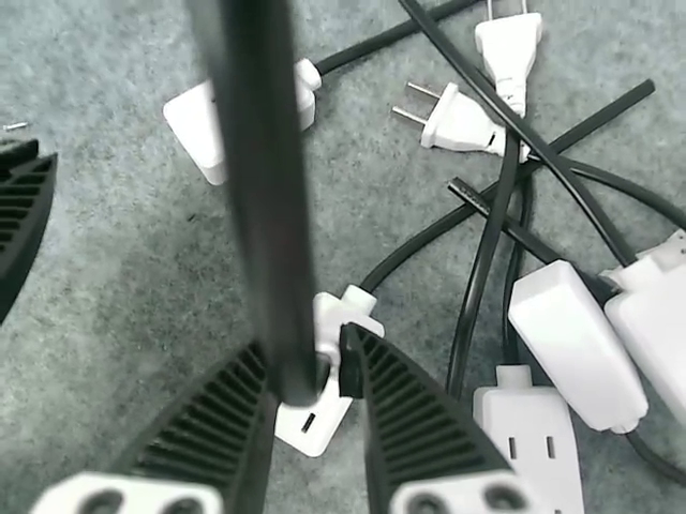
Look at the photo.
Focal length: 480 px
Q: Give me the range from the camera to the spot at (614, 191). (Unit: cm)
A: 18.2
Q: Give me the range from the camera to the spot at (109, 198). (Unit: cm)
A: 19.0
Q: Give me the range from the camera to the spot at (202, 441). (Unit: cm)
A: 8.6
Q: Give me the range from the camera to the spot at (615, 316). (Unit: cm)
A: 15.3
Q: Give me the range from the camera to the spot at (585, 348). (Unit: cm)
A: 14.5
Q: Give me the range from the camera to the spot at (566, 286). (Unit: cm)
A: 14.7
